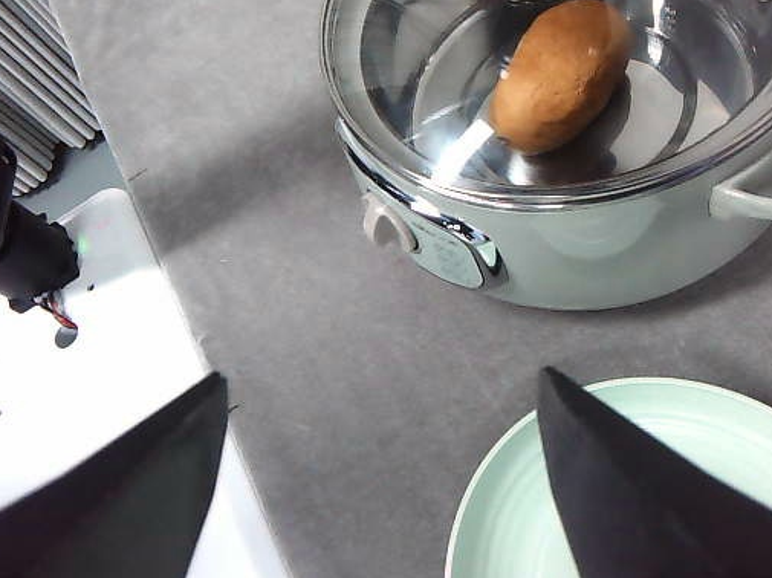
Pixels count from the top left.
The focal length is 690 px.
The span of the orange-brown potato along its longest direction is 8.9 cm.
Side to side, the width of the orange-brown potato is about 5.7 cm.
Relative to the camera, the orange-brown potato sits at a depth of 35.2 cm.
